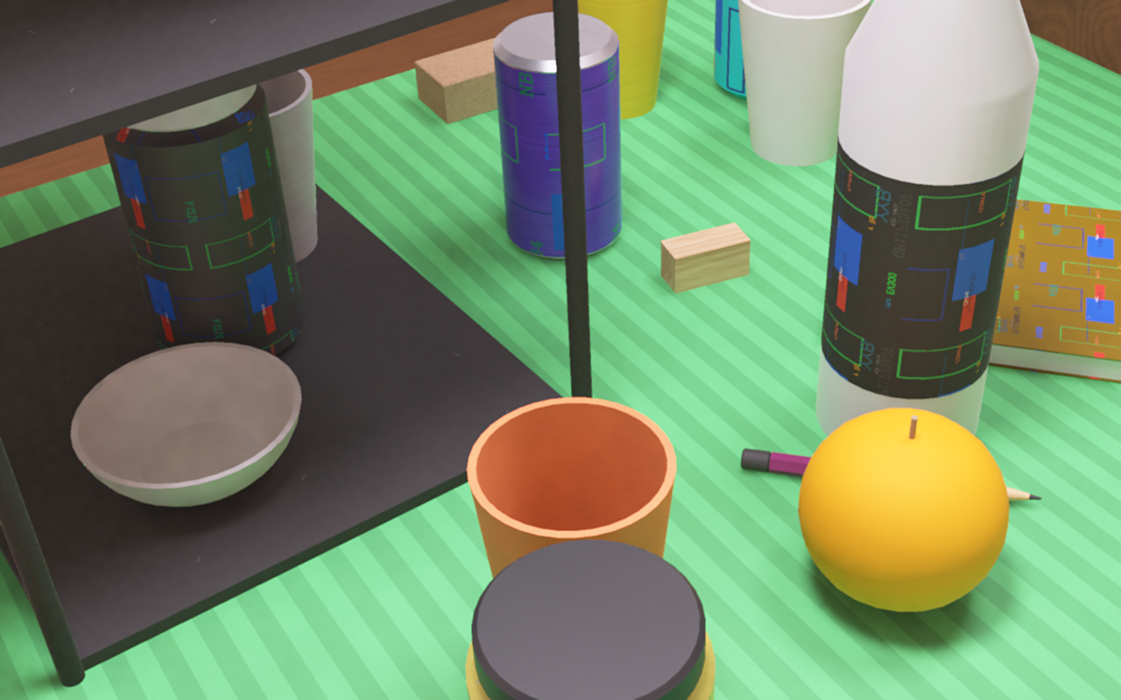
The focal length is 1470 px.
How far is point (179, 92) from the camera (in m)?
0.50
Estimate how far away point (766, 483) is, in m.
0.67
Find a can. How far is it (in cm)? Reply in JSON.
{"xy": [539, 134], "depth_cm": 76.9}
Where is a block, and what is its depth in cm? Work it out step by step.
Location: (705, 257)
Endpoints: (661, 269), (750, 246)
Apparent size = sqrt((750 - 661)^2 + (269 - 246)^2) = 92 px
Real size: about 4.9 cm
Distance from the camera = focal length * real size / apparent size = 1470 * 4.9 / 92 = 78.3 cm
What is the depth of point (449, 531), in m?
0.65
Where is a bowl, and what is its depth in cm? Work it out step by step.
Location: (187, 423)
Endpoints: (73, 444), (299, 406)
Apparent size = sqrt((299 - 73)^2 + (444 - 406)^2) = 229 px
Real size: about 10.0 cm
Distance from the camera = focal length * real size / apparent size = 1470 * 10.0 / 229 = 64.2 cm
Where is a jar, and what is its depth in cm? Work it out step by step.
Location: (210, 224)
Endpoints: (133, 254), (286, 214)
Apparent size = sqrt((286 - 133)^2 + (254 - 214)^2) = 158 px
Real size: about 7.5 cm
Distance from the camera = focal length * real size / apparent size = 1470 * 7.5 / 158 = 69.8 cm
